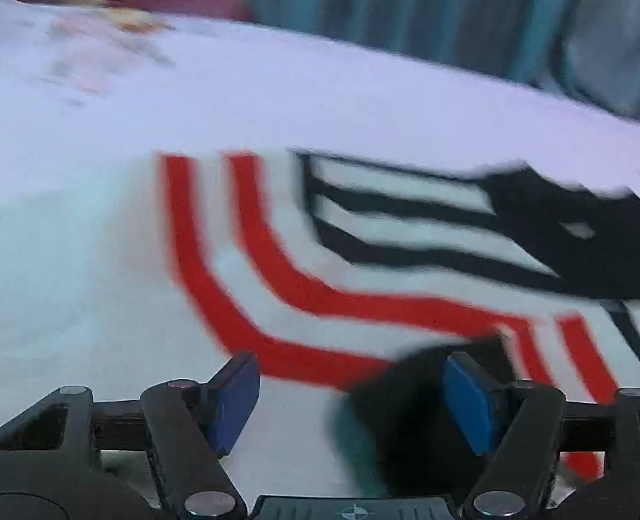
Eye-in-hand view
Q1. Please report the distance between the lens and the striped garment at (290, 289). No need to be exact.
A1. About 25 centimetres from the camera.

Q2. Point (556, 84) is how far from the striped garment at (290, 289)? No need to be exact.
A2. ~142 centimetres

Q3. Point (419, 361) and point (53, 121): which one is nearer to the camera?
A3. It looks like point (419, 361) is nearer.

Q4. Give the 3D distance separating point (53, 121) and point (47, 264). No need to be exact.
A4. Around 16 centimetres, point to point.

